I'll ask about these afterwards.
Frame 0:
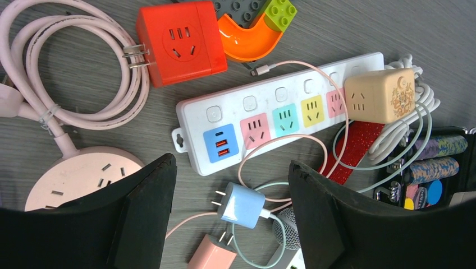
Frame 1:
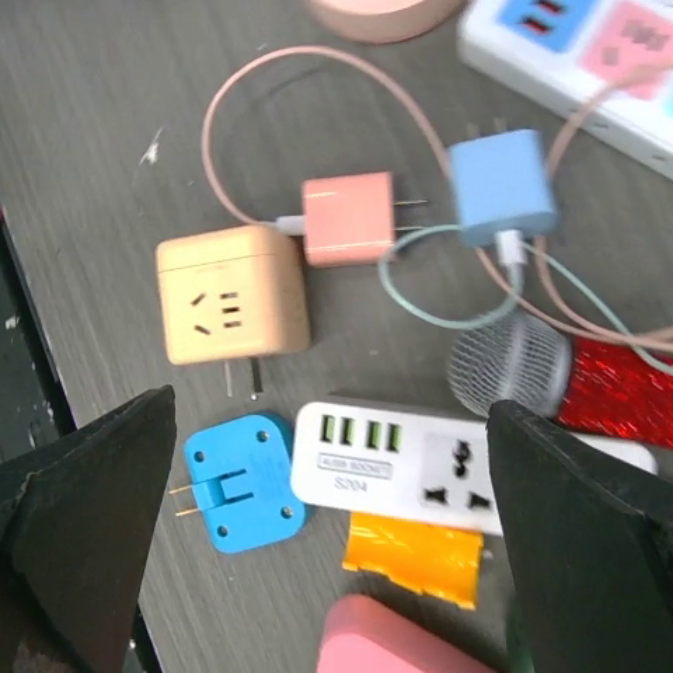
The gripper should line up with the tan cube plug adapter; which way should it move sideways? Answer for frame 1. Left.
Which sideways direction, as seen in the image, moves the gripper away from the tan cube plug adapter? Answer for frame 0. Left.
